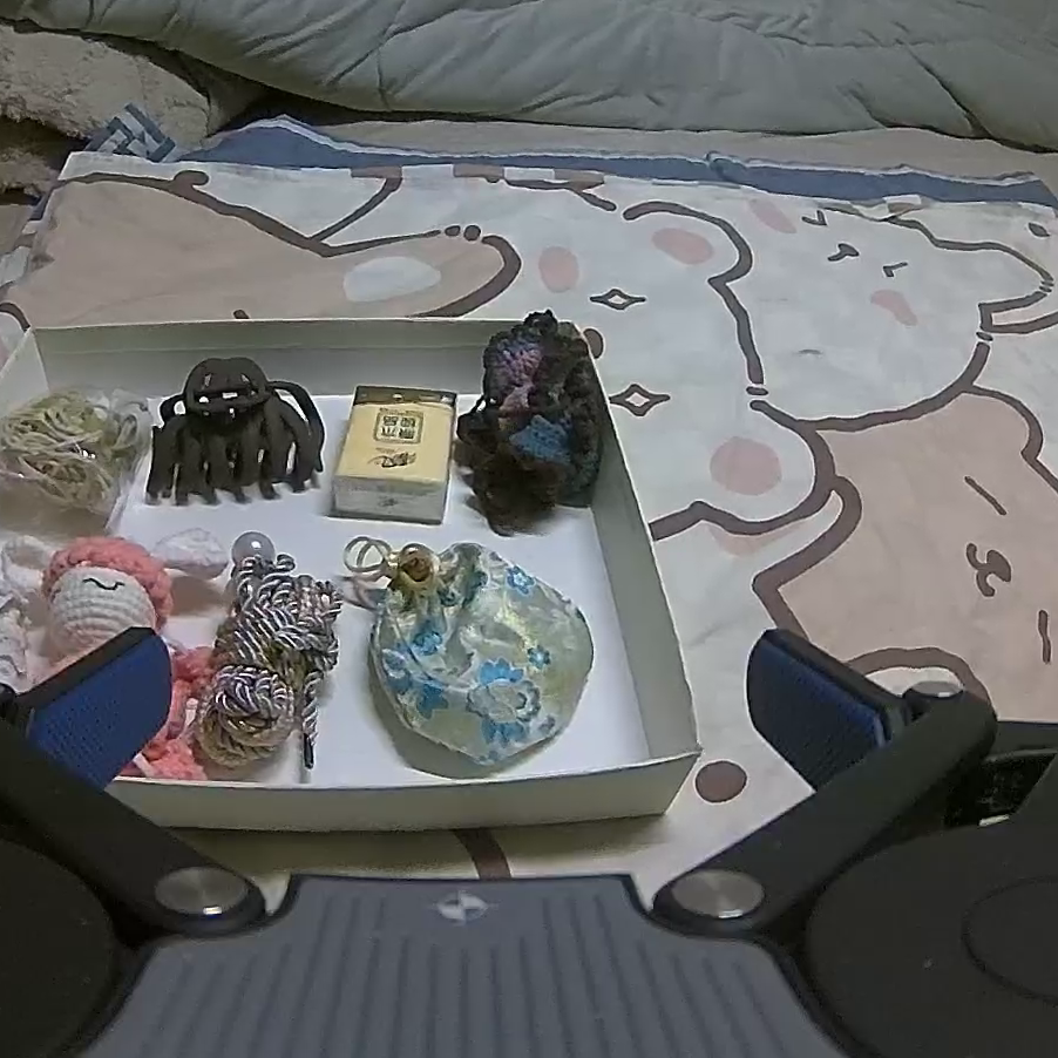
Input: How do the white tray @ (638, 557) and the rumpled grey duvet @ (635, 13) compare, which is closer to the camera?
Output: white tray
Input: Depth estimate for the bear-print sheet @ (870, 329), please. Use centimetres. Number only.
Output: 57.2
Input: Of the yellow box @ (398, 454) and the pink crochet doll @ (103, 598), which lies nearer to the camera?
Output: pink crochet doll
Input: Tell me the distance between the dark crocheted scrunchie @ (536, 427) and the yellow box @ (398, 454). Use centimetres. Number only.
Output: 6.8
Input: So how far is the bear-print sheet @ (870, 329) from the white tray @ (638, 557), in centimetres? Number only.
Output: 32.1
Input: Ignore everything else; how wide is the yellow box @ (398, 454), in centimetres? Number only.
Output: 5.4
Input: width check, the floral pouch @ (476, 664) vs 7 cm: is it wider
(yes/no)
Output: yes
